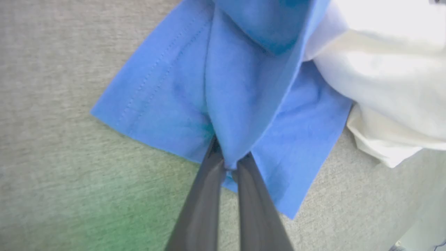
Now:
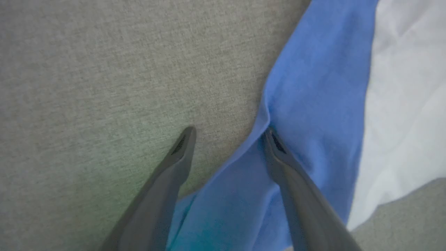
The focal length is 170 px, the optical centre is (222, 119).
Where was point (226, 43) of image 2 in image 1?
[109, 15]
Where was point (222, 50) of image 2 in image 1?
[104, 20]
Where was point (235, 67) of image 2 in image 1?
[117, 40]
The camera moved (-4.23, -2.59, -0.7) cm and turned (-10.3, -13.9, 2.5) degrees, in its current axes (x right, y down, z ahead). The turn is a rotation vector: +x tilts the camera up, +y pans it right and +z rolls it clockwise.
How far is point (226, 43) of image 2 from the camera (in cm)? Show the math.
Same point in image 1: (109, 15)
Lens distortion: small
Without the rotation = (109, 15) rotated by (10.3, 13.9, -2.5) degrees = (146, -10)
Parallax in x = 146 - 226 = -80 px
Pixels from centre = 146 - 222 = -76 px
Depth = (focal length * move right - pixels from centre * move ahead) / parallax = (170 * (-4.23) - (-76) * (-0.7)) / (-80) = (-719.1 - 53.2) / (-80) = -772.3 / (-80) = 9.7 cm
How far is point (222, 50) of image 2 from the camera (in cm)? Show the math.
Same point in image 1: (104, 20)
Lens distortion: small
Without the rotation = (104, 20) rotated by (10.3, 13.9, -2.5) degrees = (143, -4)
Parallax in x = 143 - 222 = -79 px
Pixels from centre = 143 - 222 = -79 px
Depth = (focal length * move right - pixels from centre * move ahead) / parallax = (170 * (-4.23) - (-79) * (-0.7)) / (-79) = (-719.1 - 55.3) / (-79) = -774.4 / (-79) = 9.8 cm
